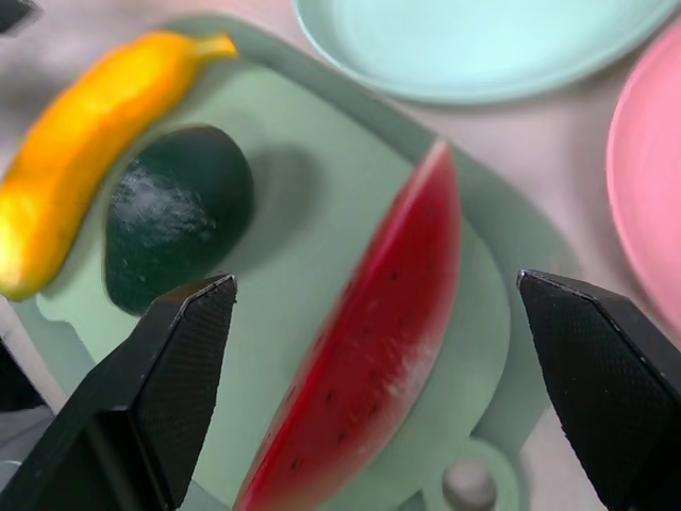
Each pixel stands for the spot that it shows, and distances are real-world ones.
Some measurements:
As the crow flies, the spot at (298, 216) to the spot at (527, 252) is 105 millimetres.
Of the two, the spot at (503, 417) and the spot at (366, 273), the farther is the spot at (503, 417).
Relative to the camera, the spot at (293, 39) sits at a depth of 241 millimetres.
The spot at (238, 93) lies at roughly 238 millimetres from the camera.
Of the pair the spot at (527, 252) and the spot at (298, 216), the one farther out is the spot at (298, 216).
The spot at (596, 373) is at a depth of 72 millimetres.
